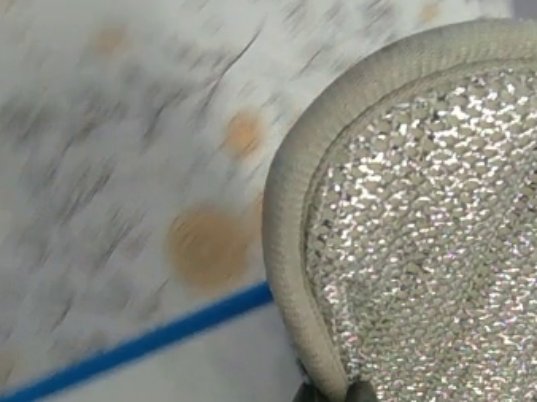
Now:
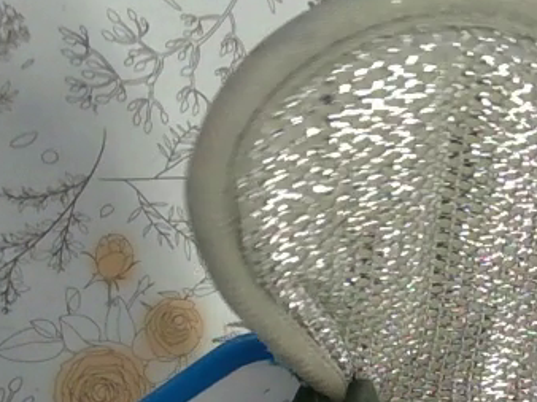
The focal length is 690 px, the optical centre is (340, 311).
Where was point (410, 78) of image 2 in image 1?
moved
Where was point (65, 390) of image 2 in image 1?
[177, 238]
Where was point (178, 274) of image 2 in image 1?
hidden
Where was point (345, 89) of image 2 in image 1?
moved
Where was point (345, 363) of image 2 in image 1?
moved
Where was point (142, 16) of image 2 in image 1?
out of view
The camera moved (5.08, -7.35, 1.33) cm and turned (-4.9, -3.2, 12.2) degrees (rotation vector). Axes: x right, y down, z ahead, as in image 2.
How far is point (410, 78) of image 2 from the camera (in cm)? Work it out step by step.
Match in image 1: it moved, so can't triangulate
Estimated depth ≈ 11.8 cm
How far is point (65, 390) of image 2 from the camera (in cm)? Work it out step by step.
Match in image 1: (177, 238)
Lens distortion: small
With the camera's turn undone = (177, 238) rotated by (4.9, 3.2, -12.2) degrees = (198, 212)
Parallax in y = 212 - 390 = -178 px
Pixels from centre = 212 - 311 = -99 px
Depth = (focal length × move down - pixels from centre × move ahead) / parallax = (690 × (-7.35) - (-99) × 1.33) / (-178) = (-5071.5 - (-131.67)) / (-178) = -4939.83 / (-178) = 27.8 cm
